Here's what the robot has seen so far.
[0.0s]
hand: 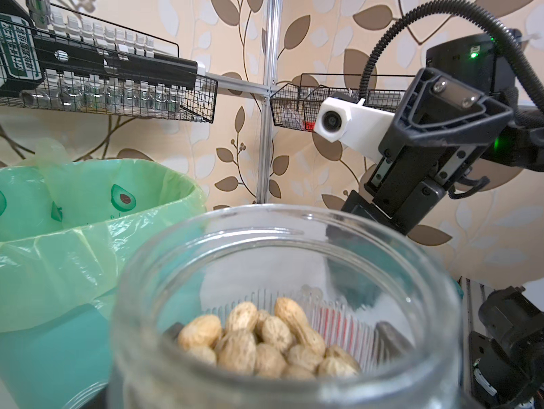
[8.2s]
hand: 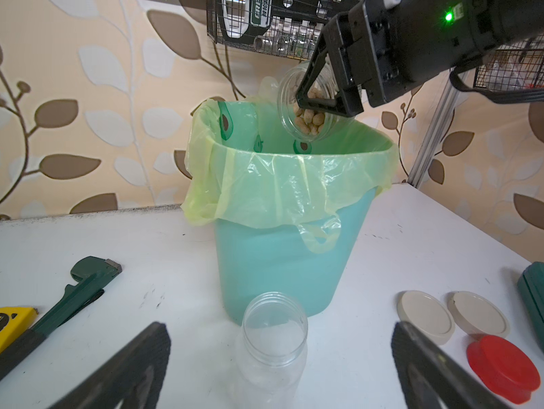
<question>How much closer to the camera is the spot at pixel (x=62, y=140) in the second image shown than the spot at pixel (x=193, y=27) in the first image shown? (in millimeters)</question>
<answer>122 mm</answer>
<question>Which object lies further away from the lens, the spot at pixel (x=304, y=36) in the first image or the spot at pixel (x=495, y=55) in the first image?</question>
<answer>the spot at pixel (x=304, y=36) in the first image</answer>
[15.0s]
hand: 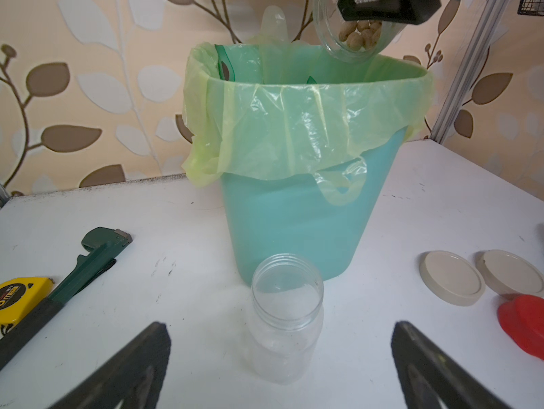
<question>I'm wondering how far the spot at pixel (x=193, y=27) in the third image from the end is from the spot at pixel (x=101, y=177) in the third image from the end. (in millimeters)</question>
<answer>460 mm</answer>
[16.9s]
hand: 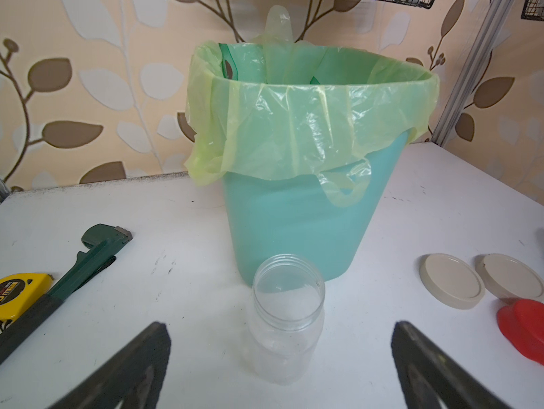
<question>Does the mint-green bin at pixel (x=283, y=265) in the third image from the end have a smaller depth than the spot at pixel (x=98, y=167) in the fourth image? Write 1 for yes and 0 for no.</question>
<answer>1</answer>
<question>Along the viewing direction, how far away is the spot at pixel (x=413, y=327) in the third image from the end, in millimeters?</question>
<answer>84 mm</answer>
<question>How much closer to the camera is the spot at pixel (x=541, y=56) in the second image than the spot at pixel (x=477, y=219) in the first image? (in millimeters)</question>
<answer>134 mm</answer>
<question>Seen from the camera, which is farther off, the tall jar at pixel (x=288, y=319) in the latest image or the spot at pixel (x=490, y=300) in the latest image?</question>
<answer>the spot at pixel (x=490, y=300) in the latest image</answer>
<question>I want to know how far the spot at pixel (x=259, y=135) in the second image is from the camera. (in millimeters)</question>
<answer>363 mm</answer>
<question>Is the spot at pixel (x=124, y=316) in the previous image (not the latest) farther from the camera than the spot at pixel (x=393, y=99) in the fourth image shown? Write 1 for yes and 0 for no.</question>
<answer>1</answer>
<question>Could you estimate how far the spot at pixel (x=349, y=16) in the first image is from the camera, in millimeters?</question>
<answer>635 mm</answer>
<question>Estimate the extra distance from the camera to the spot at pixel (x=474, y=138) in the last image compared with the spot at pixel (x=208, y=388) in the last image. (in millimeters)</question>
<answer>426 mm</answer>
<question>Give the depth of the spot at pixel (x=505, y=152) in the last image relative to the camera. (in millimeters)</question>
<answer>599 mm</answer>
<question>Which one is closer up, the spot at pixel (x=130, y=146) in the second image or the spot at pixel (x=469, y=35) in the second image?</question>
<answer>the spot at pixel (x=469, y=35) in the second image</answer>
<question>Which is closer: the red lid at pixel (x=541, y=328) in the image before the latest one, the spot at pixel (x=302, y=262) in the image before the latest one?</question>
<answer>the spot at pixel (x=302, y=262) in the image before the latest one</answer>
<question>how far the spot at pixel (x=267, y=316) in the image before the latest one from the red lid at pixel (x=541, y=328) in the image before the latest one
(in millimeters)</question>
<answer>338 mm</answer>
